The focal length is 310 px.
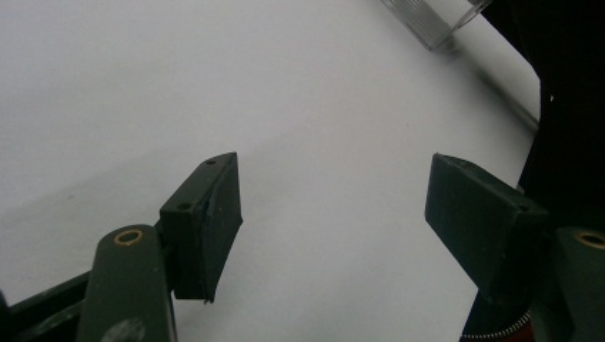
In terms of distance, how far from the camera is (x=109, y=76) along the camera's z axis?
15.9cm

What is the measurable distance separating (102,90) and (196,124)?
4.7cm

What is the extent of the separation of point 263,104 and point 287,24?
9.0cm

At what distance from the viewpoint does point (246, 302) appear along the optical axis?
0.140 m

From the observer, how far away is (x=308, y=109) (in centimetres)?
21.5

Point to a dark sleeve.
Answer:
(570, 107)

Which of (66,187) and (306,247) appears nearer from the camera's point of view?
(66,187)

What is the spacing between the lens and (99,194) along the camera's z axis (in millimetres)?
133

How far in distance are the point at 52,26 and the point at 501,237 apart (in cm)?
21.4

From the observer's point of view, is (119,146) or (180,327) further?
(119,146)

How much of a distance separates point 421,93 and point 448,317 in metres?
0.196

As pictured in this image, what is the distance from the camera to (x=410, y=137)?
0.254 m

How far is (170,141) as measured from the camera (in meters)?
0.158

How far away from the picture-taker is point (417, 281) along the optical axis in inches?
7.49

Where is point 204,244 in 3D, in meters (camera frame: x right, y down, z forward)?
(-0.023, 0.017, 0.072)

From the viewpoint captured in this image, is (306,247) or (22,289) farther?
(306,247)

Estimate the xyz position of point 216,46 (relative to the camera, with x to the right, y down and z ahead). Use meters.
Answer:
(-0.056, -0.082, 0.201)

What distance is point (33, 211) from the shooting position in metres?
0.120
